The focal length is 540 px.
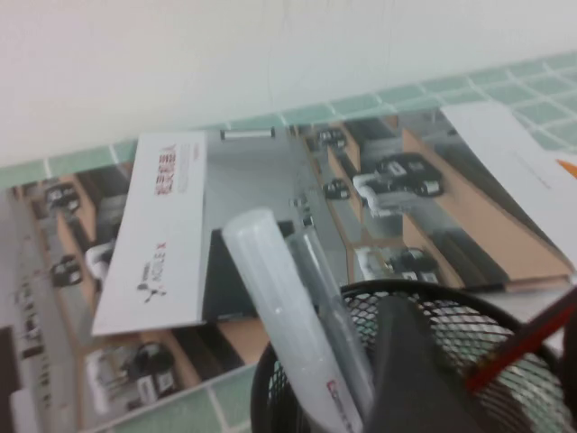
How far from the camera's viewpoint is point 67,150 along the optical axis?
427 millimetres

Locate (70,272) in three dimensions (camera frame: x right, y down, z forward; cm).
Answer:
(-12.6, 2.9, 32.7)

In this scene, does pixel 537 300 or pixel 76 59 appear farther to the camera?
pixel 76 59

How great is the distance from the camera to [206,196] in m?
0.364

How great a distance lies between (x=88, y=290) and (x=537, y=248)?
260 millimetres

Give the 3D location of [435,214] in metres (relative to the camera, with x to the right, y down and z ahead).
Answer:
(0.095, -0.006, 0.341)

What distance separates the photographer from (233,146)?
41.5cm

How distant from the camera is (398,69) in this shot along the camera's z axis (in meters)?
0.498

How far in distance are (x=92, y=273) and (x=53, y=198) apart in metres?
0.087

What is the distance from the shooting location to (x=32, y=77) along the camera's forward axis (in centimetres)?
38.3

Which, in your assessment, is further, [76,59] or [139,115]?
[139,115]

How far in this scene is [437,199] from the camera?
1.154 feet

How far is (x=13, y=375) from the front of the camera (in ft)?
0.901

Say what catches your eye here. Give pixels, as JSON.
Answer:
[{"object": "holder", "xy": [263, 390]}, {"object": "slim grey translucent pen", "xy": [322, 290]}, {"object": "thicker white tube", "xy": [275, 311]}]

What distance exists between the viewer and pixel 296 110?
477mm

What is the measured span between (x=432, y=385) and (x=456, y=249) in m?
0.252

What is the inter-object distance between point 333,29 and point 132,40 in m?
0.160

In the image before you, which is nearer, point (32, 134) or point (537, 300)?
point (537, 300)
